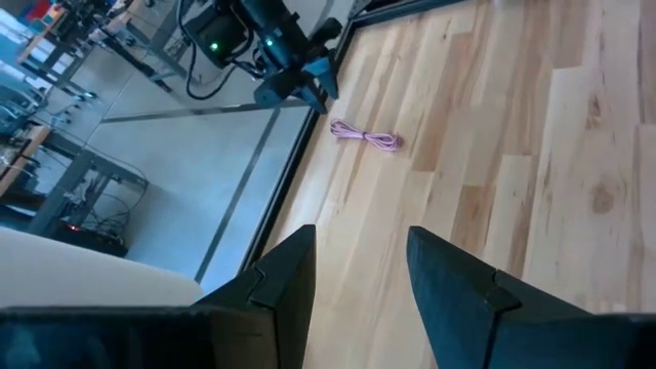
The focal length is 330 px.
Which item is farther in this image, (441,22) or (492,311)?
(441,22)

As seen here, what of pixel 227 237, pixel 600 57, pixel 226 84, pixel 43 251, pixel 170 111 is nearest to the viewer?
pixel 43 251

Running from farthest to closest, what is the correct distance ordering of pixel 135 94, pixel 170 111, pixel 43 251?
pixel 135 94 → pixel 170 111 → pixel 43 251

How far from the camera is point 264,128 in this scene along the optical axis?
238.8 centimetres

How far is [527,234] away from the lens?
0.391 meters

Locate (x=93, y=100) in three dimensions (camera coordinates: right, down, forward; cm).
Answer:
(-348.8, -127.3, 484.8)

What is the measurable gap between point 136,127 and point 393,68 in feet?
12.703

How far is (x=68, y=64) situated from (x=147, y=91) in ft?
4.976

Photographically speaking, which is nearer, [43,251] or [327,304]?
[43,251]

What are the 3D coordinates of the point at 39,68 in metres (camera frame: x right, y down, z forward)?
(-3.850, -1.577, 4.352)

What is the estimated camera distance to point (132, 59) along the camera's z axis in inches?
139.40

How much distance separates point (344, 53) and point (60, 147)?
2695mm

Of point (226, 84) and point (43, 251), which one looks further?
point (226, 84)

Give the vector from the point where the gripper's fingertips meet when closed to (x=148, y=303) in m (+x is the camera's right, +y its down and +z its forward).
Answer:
(-0.187, 0.094, 0.211)

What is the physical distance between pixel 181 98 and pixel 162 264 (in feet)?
6.398

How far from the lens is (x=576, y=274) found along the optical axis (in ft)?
1.143

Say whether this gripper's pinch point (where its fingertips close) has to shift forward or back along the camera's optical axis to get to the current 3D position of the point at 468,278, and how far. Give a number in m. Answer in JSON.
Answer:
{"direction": "back", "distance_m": 0.040}

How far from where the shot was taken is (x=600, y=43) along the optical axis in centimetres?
45.4

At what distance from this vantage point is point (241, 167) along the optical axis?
2.310m

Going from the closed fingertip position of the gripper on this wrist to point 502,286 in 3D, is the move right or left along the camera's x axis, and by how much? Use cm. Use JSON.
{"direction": "right", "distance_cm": 2.5}

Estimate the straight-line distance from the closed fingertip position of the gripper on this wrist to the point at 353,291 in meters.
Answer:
0.387

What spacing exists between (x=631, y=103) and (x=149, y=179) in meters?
3.239

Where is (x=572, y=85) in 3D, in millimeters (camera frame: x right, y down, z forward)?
(330, -138, 447)

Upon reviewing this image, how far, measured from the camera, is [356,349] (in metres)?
0.433

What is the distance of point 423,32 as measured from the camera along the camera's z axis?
2.157 ft

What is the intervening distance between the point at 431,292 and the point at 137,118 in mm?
4555

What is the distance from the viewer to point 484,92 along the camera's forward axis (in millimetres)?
515
